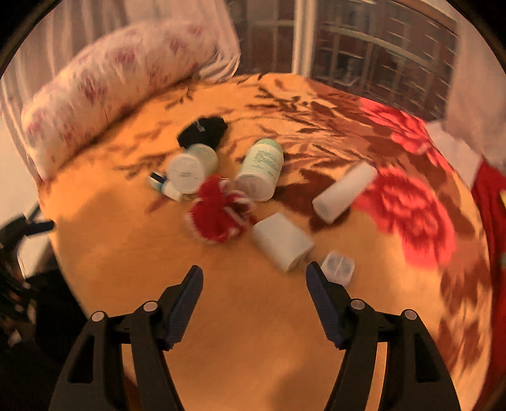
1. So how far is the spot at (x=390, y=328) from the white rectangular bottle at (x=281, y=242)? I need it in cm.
about 12.3 centimetres
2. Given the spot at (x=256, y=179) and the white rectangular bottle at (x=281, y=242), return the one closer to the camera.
the white rectangular bottle at (x=281, y=242)
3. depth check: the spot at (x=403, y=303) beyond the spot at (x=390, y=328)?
yes
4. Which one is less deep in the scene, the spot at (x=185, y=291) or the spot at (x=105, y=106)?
the spot at (x=185, y=291)
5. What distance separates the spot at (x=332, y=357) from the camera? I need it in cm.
about 11.3 centimetres
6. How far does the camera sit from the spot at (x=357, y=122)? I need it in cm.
about 34.7 centimetres
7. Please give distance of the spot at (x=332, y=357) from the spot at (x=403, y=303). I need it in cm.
about 10.5 centimetres
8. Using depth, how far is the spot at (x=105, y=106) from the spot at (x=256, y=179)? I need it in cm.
about 43.0 centimetres
